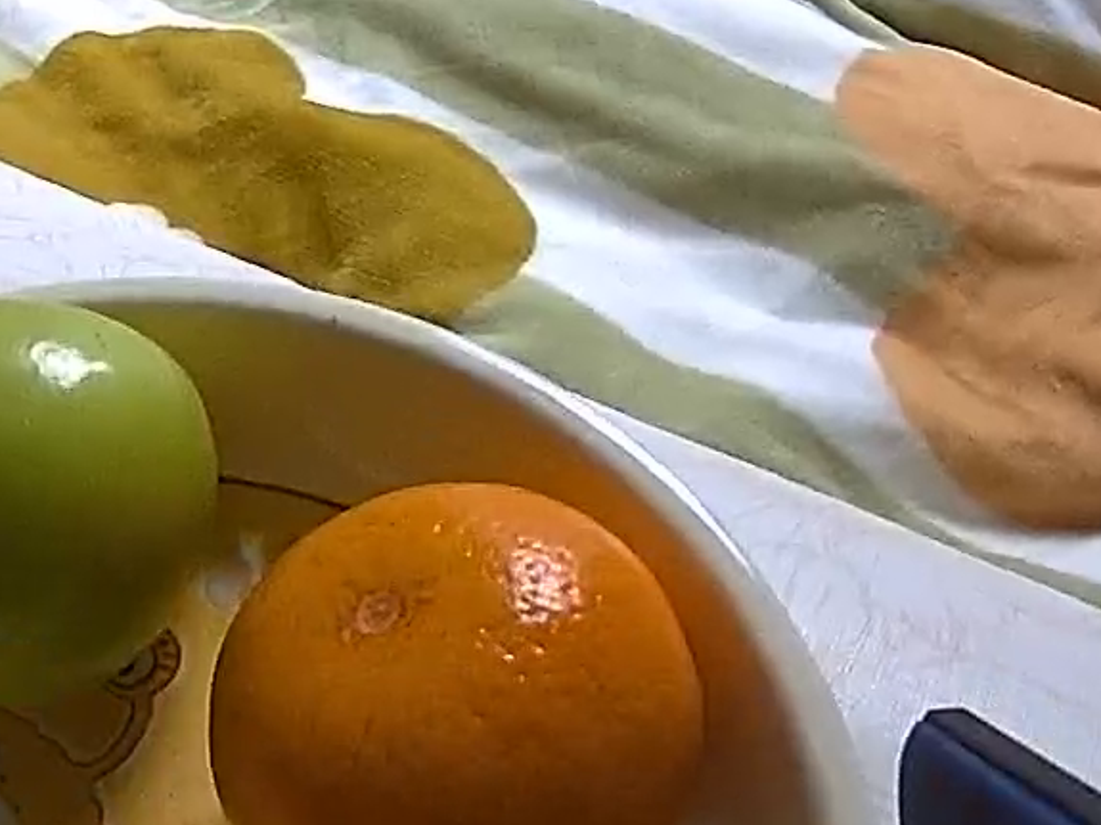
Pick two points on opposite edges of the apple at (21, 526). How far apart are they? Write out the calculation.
Physical size ≈ 5.5 cm
Edges: (6, 707), (42, 301)
Size in the image = √((42 − 6)² + (707 − 301)²) = 408 px
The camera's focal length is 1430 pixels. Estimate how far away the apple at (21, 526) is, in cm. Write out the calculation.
Distance from the camera = focal length × physical size ÷ size in the image = 1430 × 5.5 ÷ 408 = 19.3 cm
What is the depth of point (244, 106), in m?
0.562
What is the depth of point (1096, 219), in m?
0.476
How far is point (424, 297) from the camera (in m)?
0.491
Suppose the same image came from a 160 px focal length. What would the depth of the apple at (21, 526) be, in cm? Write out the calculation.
Distance from the camera = focal length × physical size ÷ size in the image = 160 × 5.5 ÷ 408 = 2.2 cm
